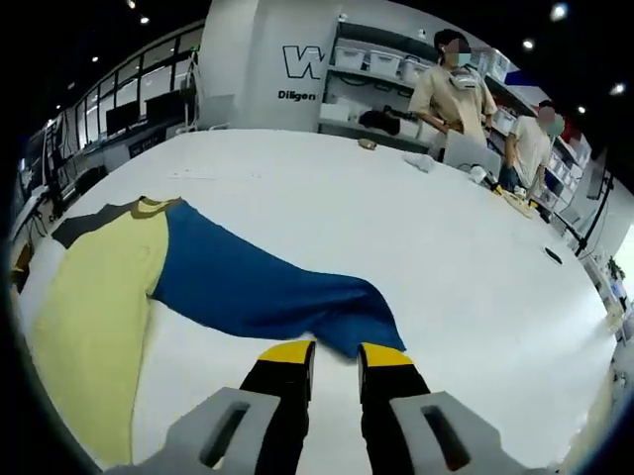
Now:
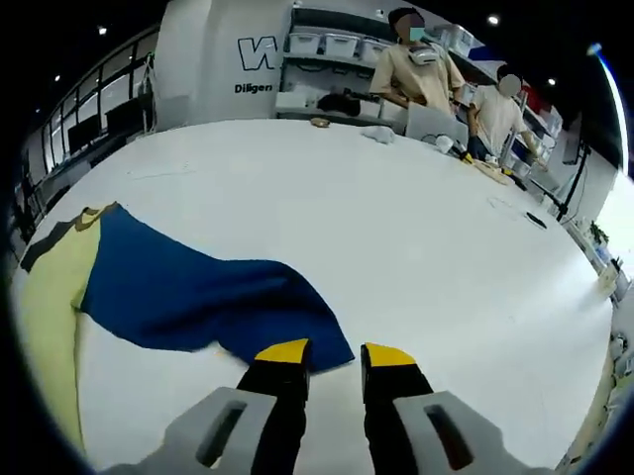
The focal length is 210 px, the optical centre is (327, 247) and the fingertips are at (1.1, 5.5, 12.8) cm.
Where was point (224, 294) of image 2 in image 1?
[314, 298]
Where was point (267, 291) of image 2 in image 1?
[351, 301]
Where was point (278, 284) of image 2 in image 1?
[360, 296]
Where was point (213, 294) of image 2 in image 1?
[304, 298]
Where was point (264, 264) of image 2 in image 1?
[345, 278]
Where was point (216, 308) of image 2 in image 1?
[306, 309]
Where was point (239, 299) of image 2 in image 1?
[327, 303]
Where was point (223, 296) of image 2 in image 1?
[313, 300]
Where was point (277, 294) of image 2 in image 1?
[358, 304]
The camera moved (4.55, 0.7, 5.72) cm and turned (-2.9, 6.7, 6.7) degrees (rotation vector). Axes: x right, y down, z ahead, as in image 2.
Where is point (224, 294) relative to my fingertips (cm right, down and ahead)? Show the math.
Match in image 1: (314, 298)
Lens distortion: too large to triangulate
Depth ≈ 13.9 cm
Right of the camera ≈ -7.7 cm
Down from the camera ≈ 3.5 cm
Offset = (right, down, depth) - fingertips = (-7.7, 3.5, 13.9) - (1.1, 5.5, 12.8) = (-8.8, -2.0, 1.1) cm
Between the fingers? no
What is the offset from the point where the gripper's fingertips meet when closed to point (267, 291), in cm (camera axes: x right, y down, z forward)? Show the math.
Match in image 1: (351, 301)
Lens distortion: small
With the camera's turn undone = (351, 301) rotated by (2.9, -6.7, -6.7) degrees = (332, 288)
Parallax in x = 332 - 267 = 65 px
Pixels from centre = 332 - 327 = 5 px
Depth = (focal length * move right - pixels from centre * move ahead) / parallax = (210 * 4.55 - 5 * 5.72) / 65 = (955.5 - 28.6) / 65 = 926.9 / 65 = 14.3 cm
Right of the camera ≈ -4.3 cm
Down from the camera ≈ 3.1 cm
Offset = (right, down, depth) - fingertips = (-4.3, 3.1, 14.3) - (1.1, 5.5, 12.8) = (-5.4, -2.4, 1.5) cm
Between the fingers? no
